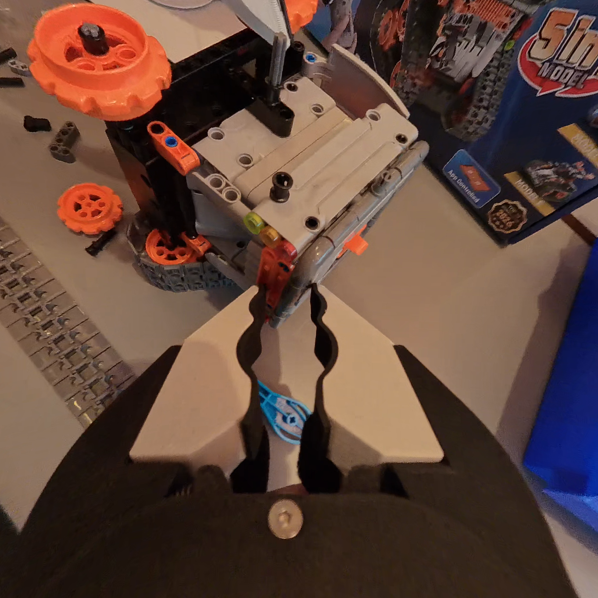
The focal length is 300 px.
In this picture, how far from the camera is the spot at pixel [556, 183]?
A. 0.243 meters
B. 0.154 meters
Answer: A
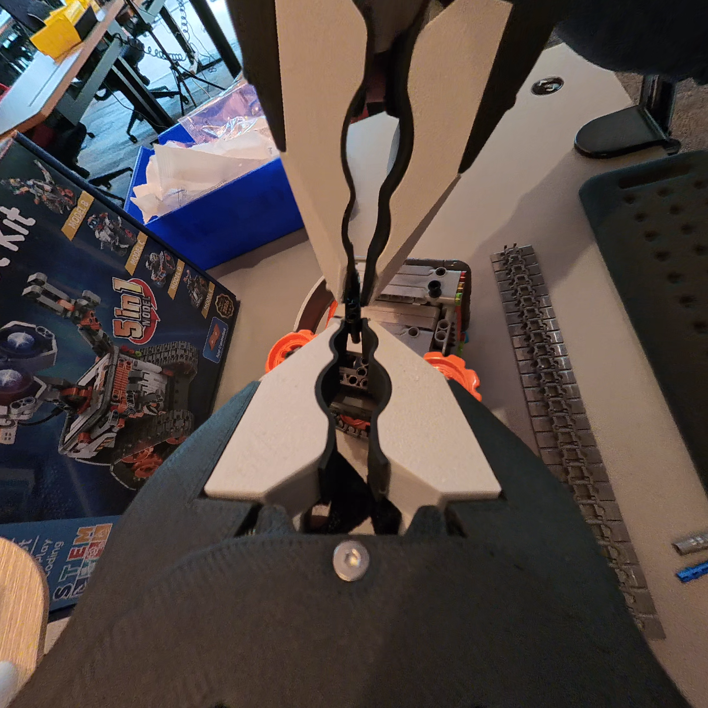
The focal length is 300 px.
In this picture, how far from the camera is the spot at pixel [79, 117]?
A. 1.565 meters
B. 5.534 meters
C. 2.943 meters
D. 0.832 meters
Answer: A
